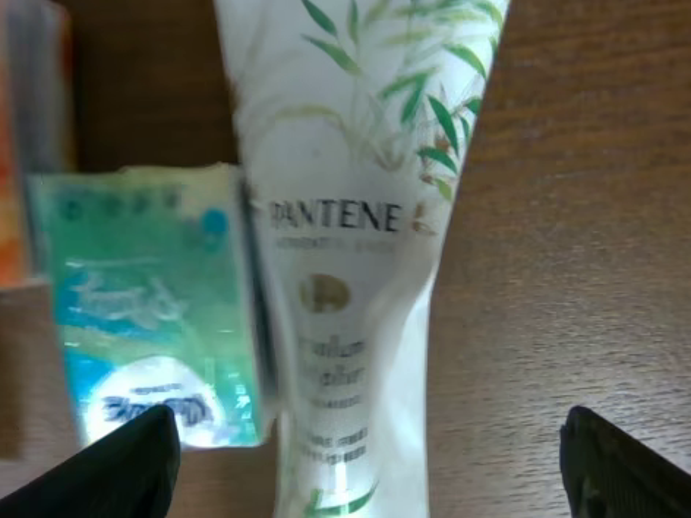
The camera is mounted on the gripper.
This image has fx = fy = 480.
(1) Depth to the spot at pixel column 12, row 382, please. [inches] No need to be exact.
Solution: 6 in
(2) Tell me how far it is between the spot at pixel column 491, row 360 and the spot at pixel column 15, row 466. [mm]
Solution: 165 mm
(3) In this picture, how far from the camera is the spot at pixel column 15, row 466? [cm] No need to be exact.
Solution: 17 cm
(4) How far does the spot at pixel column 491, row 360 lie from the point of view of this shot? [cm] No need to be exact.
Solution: 15 cm
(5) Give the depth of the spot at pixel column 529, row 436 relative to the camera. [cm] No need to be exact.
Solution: 15 cm
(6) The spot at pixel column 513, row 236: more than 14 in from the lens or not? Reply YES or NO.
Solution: NO
